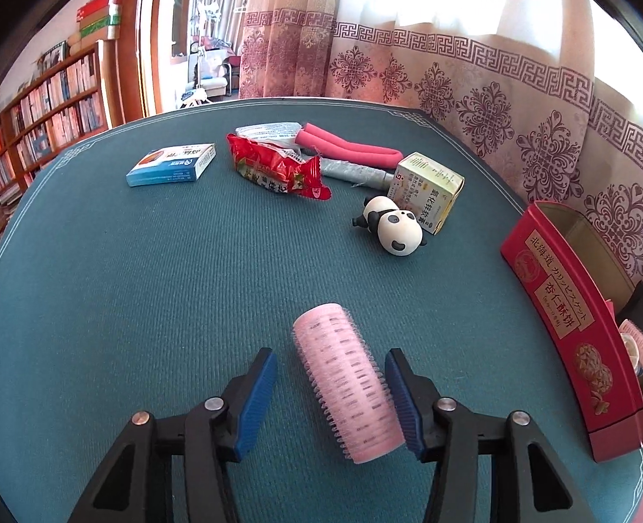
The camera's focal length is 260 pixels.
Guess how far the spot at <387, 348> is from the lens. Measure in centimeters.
13.3
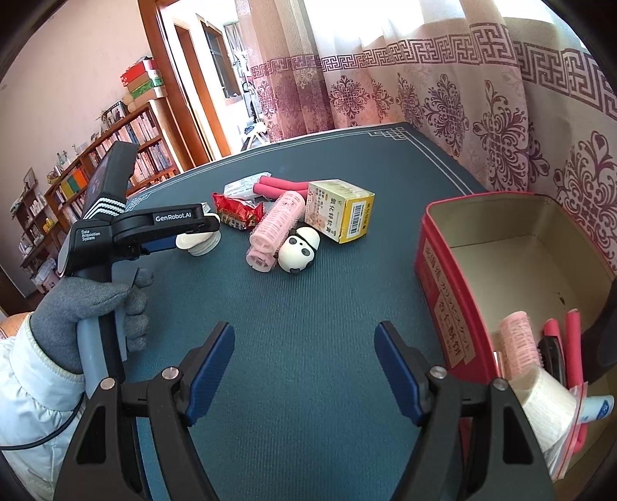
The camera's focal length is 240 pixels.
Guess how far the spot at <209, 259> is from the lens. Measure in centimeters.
26.9
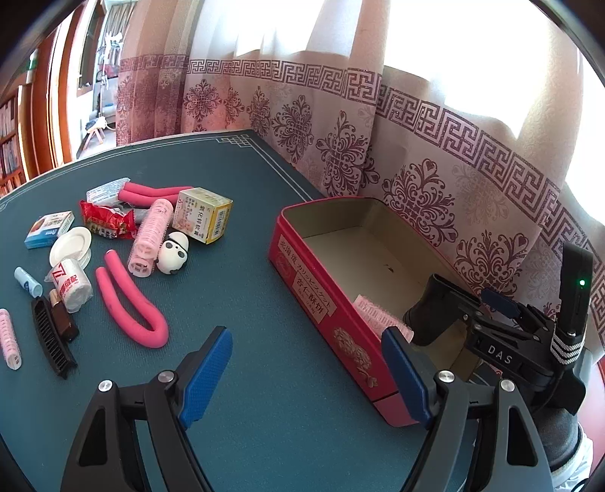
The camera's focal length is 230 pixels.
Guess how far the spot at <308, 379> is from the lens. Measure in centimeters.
18.7
